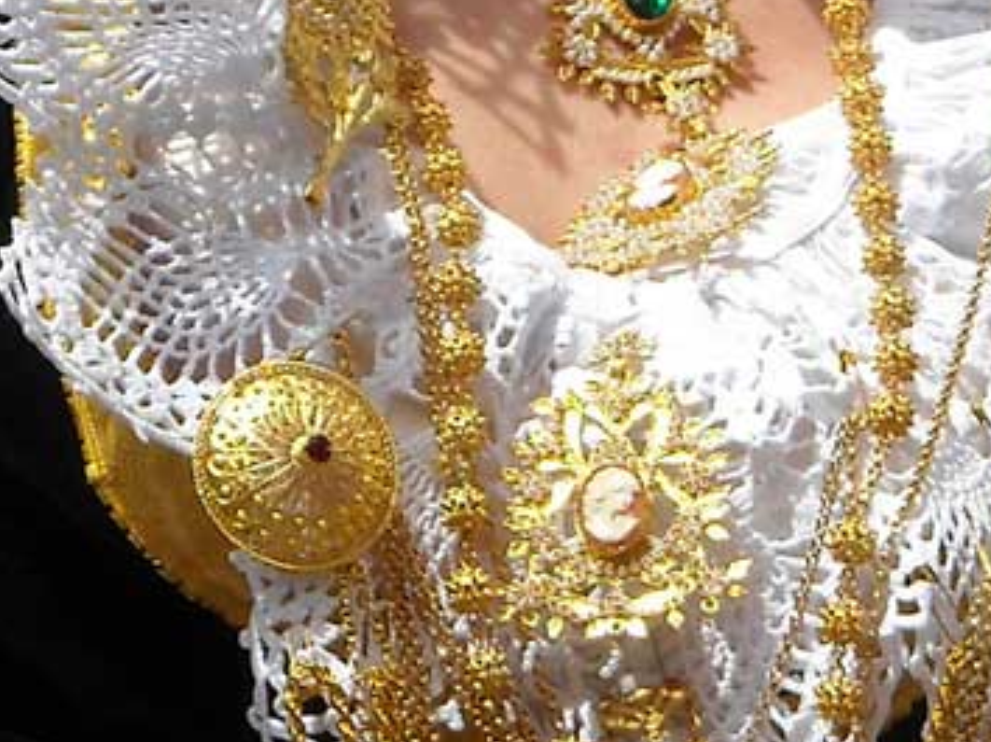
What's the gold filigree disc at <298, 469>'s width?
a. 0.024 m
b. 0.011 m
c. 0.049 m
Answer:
c
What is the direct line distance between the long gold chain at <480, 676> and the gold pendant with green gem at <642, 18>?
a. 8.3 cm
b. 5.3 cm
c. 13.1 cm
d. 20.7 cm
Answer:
d
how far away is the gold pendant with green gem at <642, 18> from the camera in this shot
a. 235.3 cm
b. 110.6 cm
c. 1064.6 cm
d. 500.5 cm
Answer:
b
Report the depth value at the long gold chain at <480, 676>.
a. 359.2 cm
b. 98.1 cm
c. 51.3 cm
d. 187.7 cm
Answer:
b
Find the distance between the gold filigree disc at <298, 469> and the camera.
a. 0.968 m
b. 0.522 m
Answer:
a
